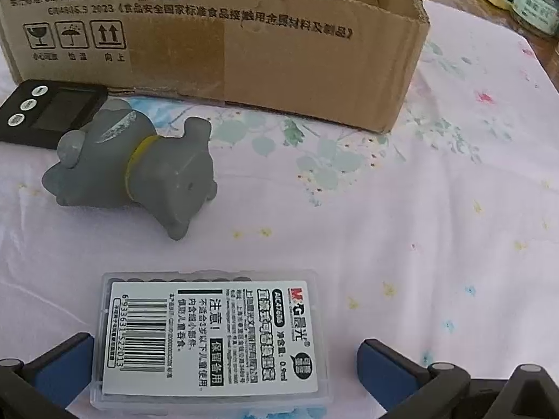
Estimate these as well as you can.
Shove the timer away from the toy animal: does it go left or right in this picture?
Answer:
Left.
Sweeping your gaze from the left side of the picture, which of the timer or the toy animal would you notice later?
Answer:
The toy animal.
